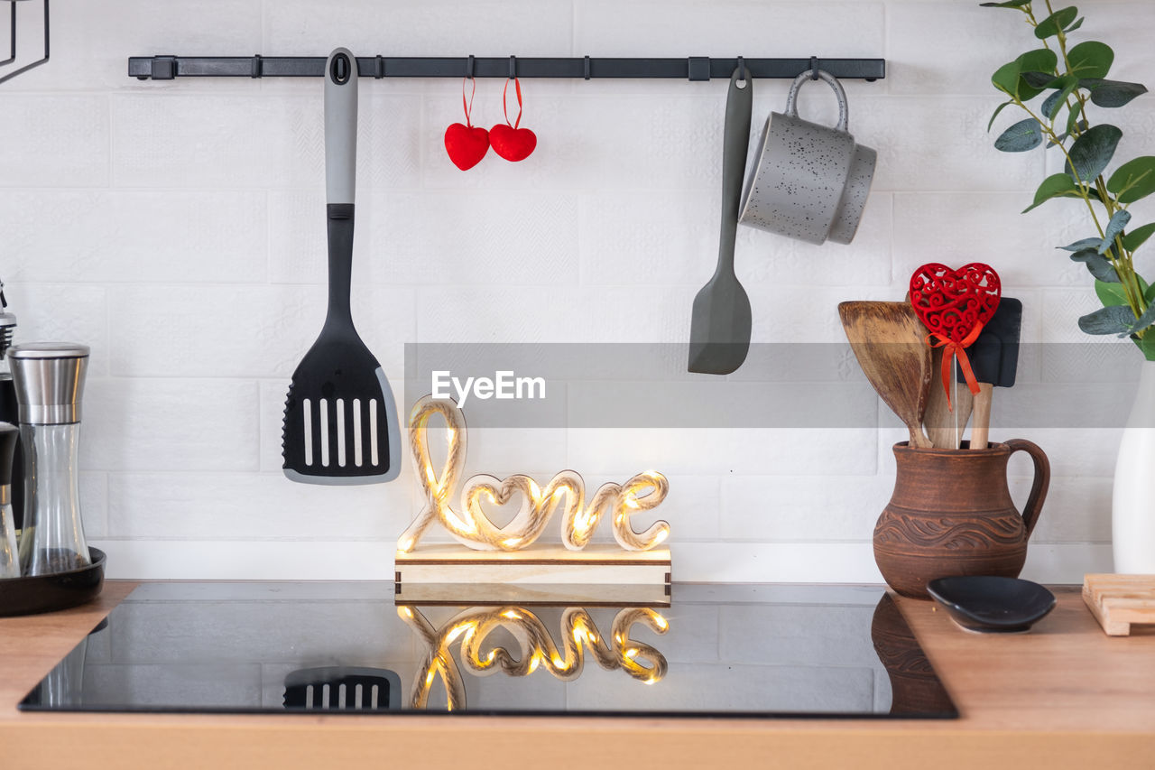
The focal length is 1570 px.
Question: What is the depth value of the wooden spatula near [891, 357] (feet)? Number only.
Answer: 4.1

Question: Where along the depth axis is the red ribbon loop near [959, 357], counting from the camera (feet)? Number only.
Answer: 4.0

Question: Tell me the distance between the wooden spatula near [891, 357] and the black slotted spatula near [337, 357]. (in feet) Number only.
Answer: 1.5

Question: Any idea how far the red ribbon loop near [959, 357] is from the gray speckled ceramic mug near [805, 173] (feet)? Number only.
Answer: 0.6

Question: Along the viewing direction, how far away is the black slotted spatula near [337, 357] (feet)? Number only.
Answer: 4.2

Question: The red decorative heart on stick near [956, 311] and the brown clay pitcher near [956, 514]: distance (feet)? Number only.
Answer: 0.5

Question: What is the direct line distance between the surface at [12, 563] and the surface at [773, 345] (feet)? Number only.
Answer: 2.1

Question: What is the Euclidean distance between the surface at [724, 137] and the surface at [0, 392] (feet)? Number only.
Answer: 2.0

